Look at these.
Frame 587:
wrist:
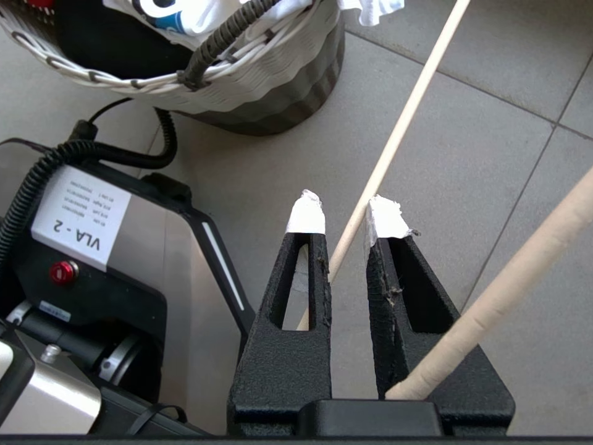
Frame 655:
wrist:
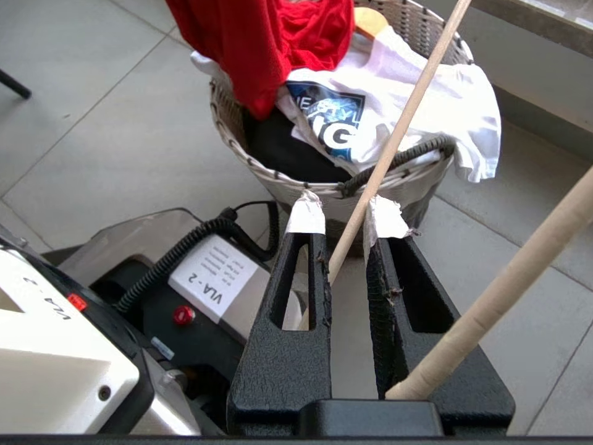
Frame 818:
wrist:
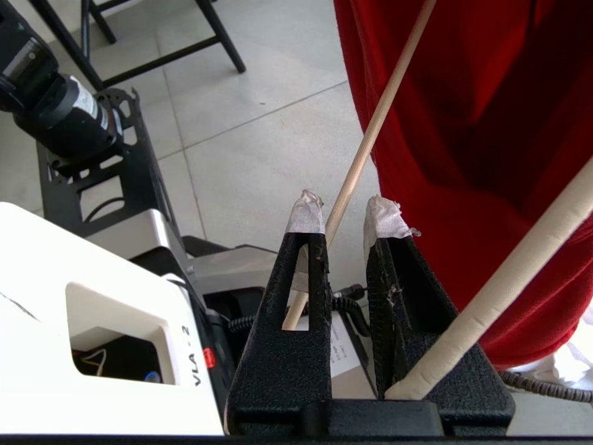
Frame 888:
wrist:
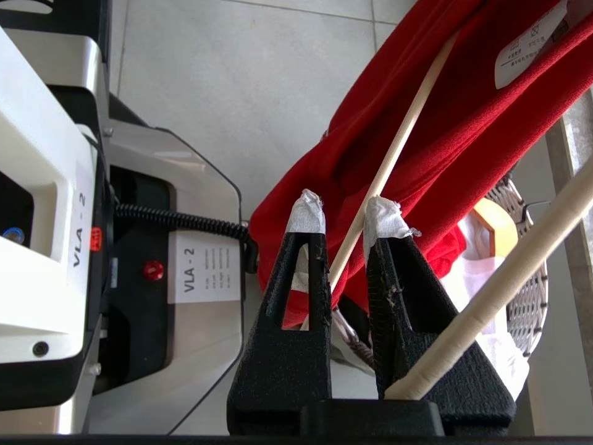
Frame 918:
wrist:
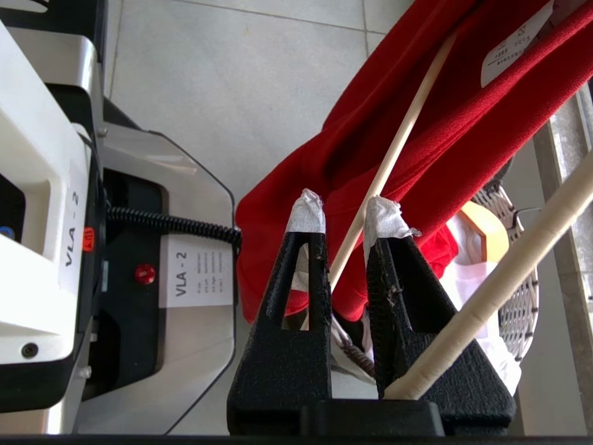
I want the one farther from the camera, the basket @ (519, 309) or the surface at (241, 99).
surface at (241, 99)

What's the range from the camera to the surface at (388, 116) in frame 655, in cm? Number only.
51.3

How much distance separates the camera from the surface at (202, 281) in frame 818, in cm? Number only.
70.2

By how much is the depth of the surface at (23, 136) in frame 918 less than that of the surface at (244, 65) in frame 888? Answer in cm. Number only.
72.1

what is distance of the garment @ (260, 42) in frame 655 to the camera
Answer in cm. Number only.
44.9

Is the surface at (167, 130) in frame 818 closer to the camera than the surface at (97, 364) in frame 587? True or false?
false

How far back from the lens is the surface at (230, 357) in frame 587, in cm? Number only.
46.5

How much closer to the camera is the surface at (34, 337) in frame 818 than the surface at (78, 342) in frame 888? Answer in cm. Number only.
11.3

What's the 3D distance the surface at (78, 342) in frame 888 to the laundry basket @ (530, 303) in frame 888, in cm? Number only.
57.6

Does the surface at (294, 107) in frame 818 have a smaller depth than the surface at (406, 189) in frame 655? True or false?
false

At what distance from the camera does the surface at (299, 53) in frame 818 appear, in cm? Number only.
123.5

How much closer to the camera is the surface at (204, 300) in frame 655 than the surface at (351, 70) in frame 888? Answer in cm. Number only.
44.5

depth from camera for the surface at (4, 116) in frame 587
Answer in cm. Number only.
76.2

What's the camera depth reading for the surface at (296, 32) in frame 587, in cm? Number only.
33.5

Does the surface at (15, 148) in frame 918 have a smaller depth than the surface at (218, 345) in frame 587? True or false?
true

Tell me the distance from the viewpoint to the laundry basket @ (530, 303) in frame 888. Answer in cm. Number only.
57.3

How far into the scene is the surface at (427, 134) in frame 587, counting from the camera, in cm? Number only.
65.5

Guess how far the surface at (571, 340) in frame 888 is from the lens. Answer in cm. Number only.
69.2

